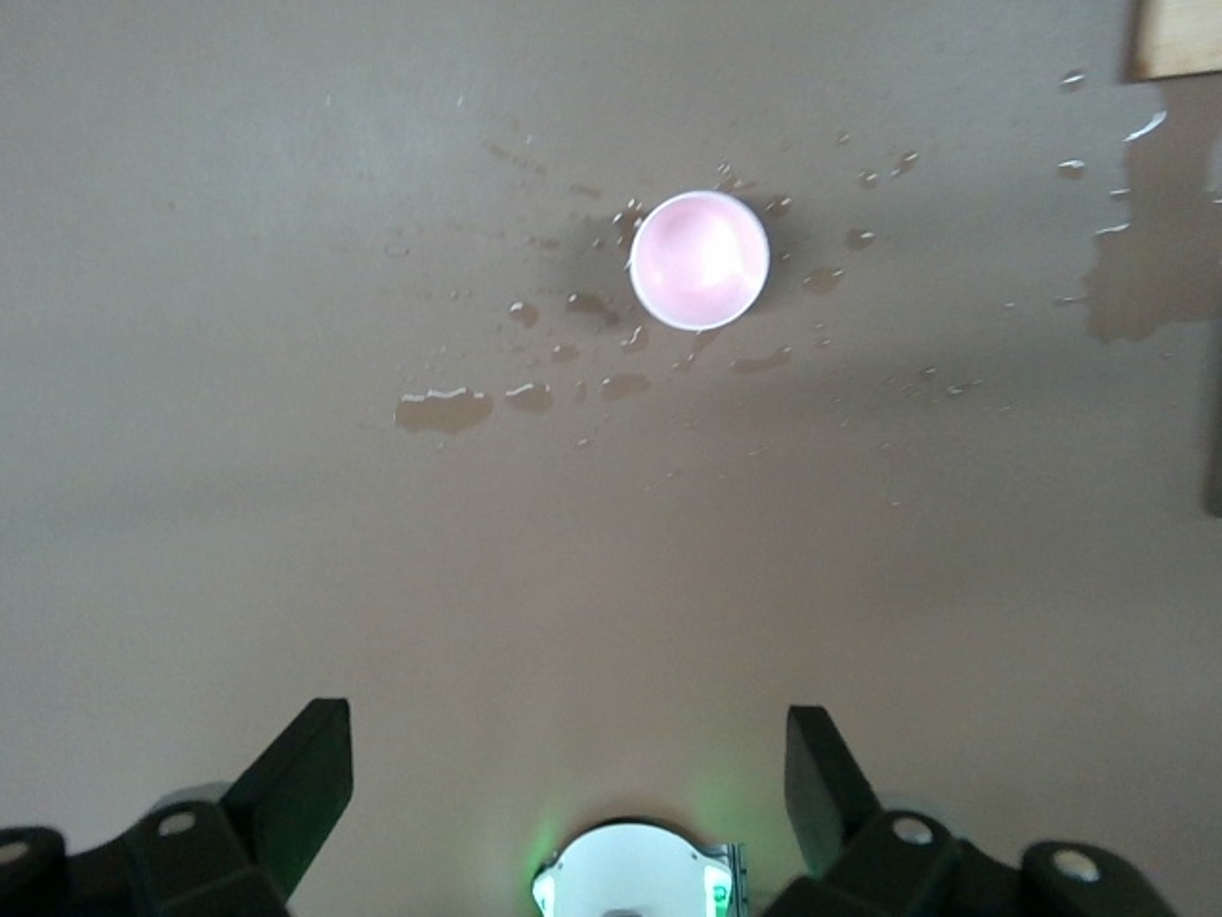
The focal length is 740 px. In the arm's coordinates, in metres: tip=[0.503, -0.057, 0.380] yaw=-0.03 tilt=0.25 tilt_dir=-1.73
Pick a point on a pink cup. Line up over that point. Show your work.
Pink cup: at (699, 258)
Spot straight below the gripper: (617, 375)
Gap right in the image ~ 0.053 m
Gap up in the image ~ 0.084 m
Image right, in the arm's axes = (cos(yaw), sin(yaw)) = (cos(-0.03), sin(-0.03)) = (1.000, -0.030)
Image up, in the arm's axes = (-sin(yaw), cos(yaw)) = (0.030, 1.000)
Move = gap right * image right + gap up * image up = 0.053 * (1.000, -0.030) + 0.084 * (0.030, 1.000) = (0.056, 0.082) m
Target = tip + move = (0.503, -0.057) + (0.056, 0.082) = (0.559, 0.025) m
Distance to move = sqrt(0.056**2 + 0.082**2) = 0.099 m
Lined up already (within 0.02 m)? 0.099 >= 0.02, so no
